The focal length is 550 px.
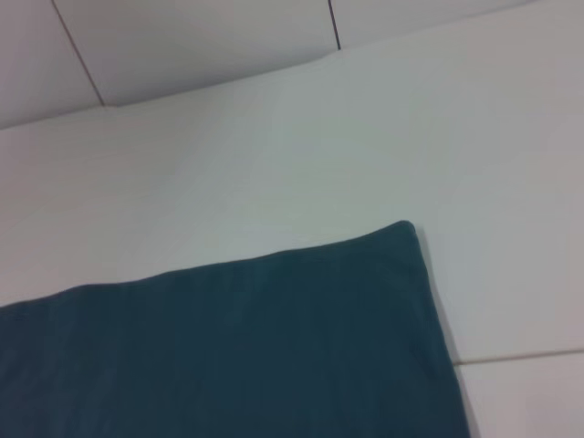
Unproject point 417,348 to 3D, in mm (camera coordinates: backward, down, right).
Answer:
(-328, 75, 71)

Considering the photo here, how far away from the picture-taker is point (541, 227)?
38.7cm

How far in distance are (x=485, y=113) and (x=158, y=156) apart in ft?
1.16

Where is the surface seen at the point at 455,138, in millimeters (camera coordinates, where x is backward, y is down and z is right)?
(-505, -75, 144)

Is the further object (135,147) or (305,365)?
(135,147)

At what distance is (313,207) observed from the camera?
475 mm

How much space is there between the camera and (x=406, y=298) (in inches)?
14.18

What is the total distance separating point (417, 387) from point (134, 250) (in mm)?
287

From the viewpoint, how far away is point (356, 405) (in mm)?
308

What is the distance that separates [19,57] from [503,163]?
64.2 centimetres

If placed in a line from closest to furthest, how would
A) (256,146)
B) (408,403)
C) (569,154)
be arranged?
(408,403), (569,154), (256,146)

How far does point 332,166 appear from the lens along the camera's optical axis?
520 millimetres

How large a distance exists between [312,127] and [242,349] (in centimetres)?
30.0

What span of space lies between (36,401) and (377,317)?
0.24 m

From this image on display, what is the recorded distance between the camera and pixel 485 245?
15.24 inches

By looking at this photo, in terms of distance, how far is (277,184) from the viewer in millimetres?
519

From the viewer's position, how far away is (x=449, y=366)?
31.4 centimetres

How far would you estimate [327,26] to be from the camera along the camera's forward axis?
707mm

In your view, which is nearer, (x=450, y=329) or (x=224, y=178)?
(x=450, y=329)

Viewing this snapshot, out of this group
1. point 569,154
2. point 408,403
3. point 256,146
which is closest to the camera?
point 408,403

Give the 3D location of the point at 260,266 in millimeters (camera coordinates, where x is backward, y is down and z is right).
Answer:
(-424, 36, -29)

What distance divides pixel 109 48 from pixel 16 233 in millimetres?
297

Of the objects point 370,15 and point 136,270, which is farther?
point 370,15
